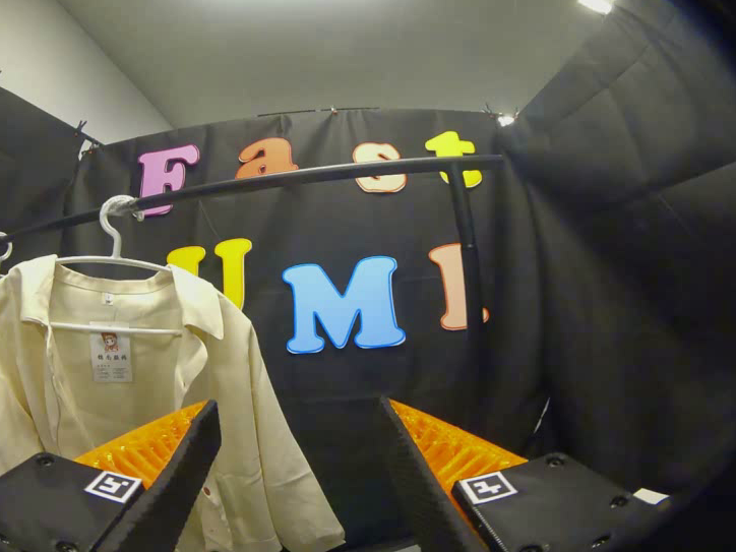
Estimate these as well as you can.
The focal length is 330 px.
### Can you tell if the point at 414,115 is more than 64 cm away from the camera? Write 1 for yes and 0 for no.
1

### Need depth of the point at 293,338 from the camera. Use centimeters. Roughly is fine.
90 cm

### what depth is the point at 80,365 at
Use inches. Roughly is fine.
10 in

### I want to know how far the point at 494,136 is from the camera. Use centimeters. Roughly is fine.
113 cm

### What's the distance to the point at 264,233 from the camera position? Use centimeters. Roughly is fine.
97 cm

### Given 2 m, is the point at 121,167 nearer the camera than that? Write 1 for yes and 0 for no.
1

